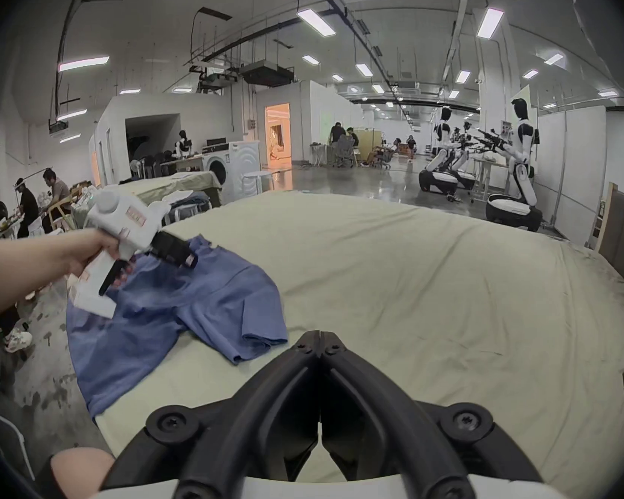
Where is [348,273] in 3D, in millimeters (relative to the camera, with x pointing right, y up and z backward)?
(74, -48, -432)

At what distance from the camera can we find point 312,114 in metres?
6.477

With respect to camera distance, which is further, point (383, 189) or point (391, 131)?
point (391, 131)

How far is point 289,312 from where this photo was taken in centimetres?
33.4

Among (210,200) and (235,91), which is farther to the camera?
(235,91)

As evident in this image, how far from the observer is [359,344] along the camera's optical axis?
27.0cm

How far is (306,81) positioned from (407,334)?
810.6 centimetres

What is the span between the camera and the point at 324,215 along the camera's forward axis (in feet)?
2.596

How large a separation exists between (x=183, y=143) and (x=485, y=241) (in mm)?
6400

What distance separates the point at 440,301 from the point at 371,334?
0.514 ft

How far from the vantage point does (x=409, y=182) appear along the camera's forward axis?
4.399 meters

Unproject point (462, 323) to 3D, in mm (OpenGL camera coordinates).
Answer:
(244, -122, -279)

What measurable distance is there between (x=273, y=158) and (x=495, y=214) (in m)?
7.668

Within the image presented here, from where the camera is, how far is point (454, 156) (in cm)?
392.5

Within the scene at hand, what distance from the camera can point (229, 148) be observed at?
7.532 feet

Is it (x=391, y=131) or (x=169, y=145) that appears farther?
(x=391, y=131)

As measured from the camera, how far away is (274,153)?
776.3cm

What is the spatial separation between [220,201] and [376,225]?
1.737 m

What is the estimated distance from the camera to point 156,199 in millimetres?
1307

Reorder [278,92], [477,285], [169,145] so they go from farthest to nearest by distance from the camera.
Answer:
1. [278,92]
2. [169,145]
3. [477,285]

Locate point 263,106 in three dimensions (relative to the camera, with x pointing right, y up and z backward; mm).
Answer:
(-1899, 5485, -6920)

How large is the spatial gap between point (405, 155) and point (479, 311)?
7.941 metres

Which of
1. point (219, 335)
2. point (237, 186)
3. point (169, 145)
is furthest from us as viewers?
point (169, 145)
